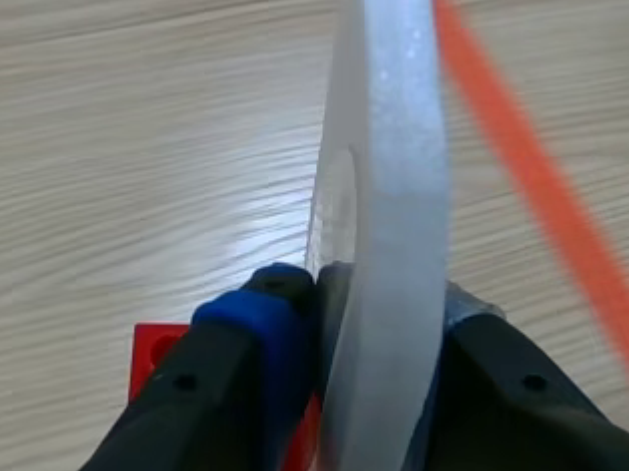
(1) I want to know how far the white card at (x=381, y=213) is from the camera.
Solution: Maybe 10.8cm.
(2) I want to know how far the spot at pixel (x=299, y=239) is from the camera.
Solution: Maybe 24.9cm.
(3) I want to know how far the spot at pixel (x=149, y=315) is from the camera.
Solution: Maybe 22.6cm.
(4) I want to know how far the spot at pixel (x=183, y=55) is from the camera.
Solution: Maybe 28.3cm.
